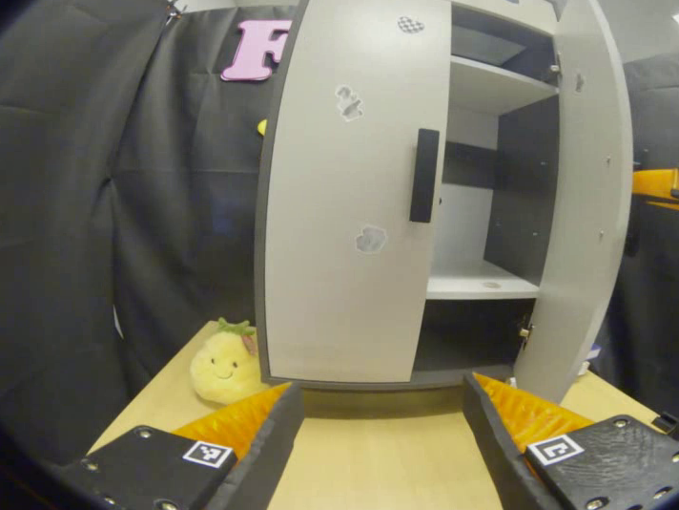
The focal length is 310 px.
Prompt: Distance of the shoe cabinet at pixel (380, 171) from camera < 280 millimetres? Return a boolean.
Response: False

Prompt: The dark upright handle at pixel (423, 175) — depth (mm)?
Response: 413 millimetres

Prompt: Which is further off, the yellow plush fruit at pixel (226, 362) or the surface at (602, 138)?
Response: The yellow plush fruit at pixel (226, 362)

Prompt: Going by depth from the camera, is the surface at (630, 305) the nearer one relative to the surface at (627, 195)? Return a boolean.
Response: False

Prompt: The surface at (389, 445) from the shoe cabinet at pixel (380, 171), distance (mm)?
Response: 595 millimetres

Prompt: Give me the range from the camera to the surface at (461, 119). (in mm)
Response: 683 millimetres

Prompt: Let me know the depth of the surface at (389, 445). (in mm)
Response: 508 millimetres

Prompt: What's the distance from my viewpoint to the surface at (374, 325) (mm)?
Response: 511 millimetres

